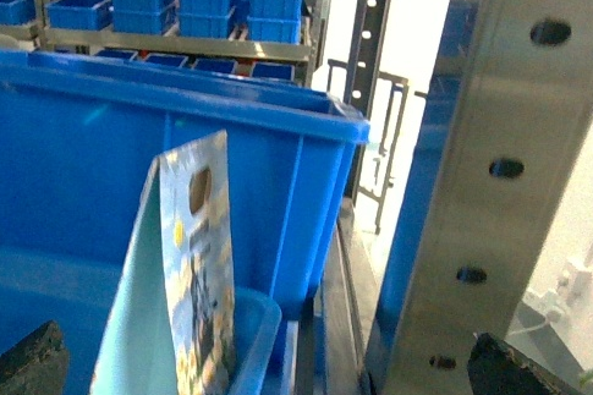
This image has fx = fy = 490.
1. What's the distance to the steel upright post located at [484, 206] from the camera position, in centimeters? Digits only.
20.0
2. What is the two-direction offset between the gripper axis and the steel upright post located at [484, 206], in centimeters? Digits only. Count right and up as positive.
9.5, -2.2
